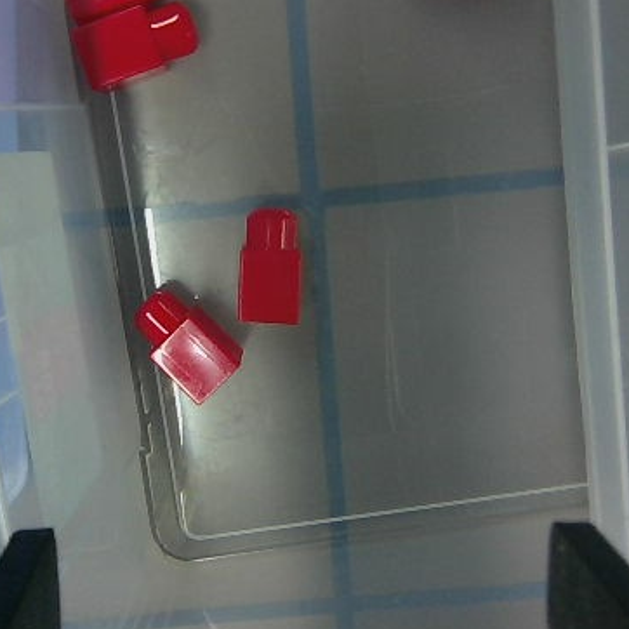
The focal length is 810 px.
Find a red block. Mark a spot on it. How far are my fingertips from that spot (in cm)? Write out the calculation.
Where the fingertips would meet: pixel (298, 542), depth ≈ 16.0 cm
Red block: pixel (268, 259), depth ≈ 39.8 cm
Forward = object depth - fingertip depth = 39.8 - 16.0 = 23.8 cm
Right of the fingertips ≈ 0.4 cm
Down from the fingertips ≈ -5.4 cm
Distance = √(forward² + right² + down²) = √(23.8² + 0.4² + (-5.4)²) = 24.4 cm
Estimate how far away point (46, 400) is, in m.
0.323
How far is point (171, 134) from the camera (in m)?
0.426
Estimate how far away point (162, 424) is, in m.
0.447
